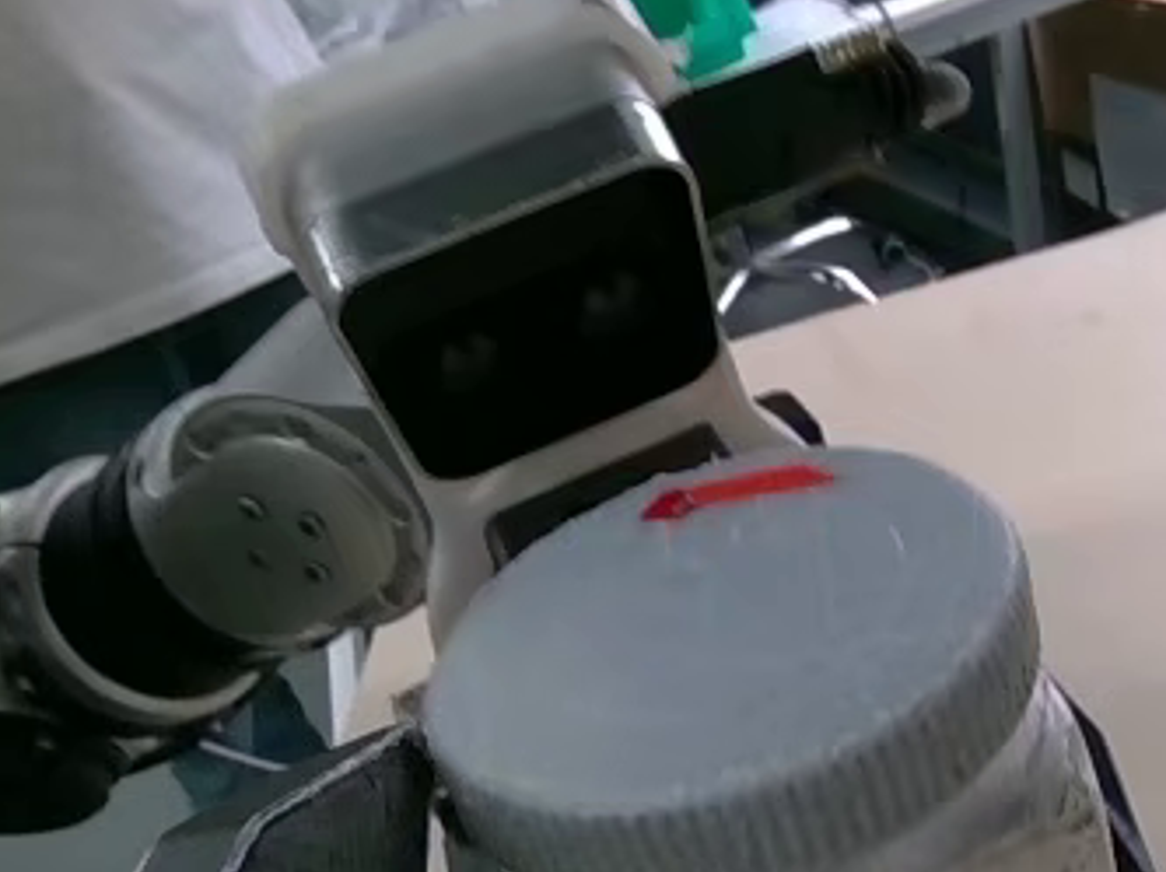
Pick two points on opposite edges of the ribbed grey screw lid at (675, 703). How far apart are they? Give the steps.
True size: about 4.4 cm
Endpoints: (457, 799), (1022, 552)
Size in pixels = sqrt((1022 - 457)^2 + (799 - 552)^2) = 617 px
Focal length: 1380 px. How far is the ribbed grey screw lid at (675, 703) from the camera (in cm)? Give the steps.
Depth = focal length * true size / size in pixels = 1380 * 4.4 / 617 = 9.8 cm
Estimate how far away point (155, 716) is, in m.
0.304
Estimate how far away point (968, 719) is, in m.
0.092
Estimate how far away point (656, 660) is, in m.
0.101
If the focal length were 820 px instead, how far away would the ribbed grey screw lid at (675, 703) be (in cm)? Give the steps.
Depth = focal length * true size / size in pixels = 820 * 4.4 / 617 = 5.8 cm
